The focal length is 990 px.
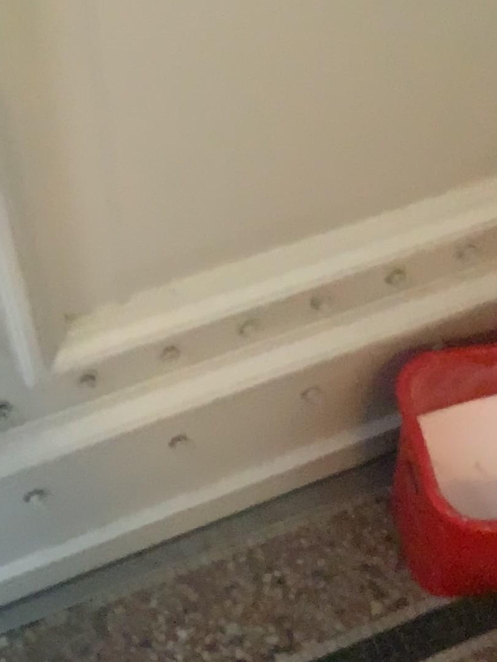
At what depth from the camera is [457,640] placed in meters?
1.23

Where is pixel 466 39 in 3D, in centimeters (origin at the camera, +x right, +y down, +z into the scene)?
(19, -25, 87)

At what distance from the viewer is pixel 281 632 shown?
123 cm

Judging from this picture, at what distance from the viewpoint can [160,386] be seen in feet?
3.43

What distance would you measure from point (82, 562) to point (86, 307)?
1.45 ft

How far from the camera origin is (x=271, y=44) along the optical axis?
2.57 ft

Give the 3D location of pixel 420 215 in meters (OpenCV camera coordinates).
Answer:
(0.18, -0.12, 1.03)

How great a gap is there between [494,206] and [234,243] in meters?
0.30

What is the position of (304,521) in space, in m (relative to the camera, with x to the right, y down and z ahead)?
(0.07, 0.25, 1.32)

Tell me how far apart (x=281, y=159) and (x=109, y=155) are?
166 mm

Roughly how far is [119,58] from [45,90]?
0.06 metres

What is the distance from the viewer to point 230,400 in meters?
1.14

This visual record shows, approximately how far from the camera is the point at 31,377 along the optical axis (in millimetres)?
939

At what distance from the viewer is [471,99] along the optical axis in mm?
935

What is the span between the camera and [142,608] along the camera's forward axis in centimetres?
125

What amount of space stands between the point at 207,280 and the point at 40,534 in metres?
0.42

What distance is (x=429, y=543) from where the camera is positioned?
1.17 meters

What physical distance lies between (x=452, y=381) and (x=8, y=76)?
699mm
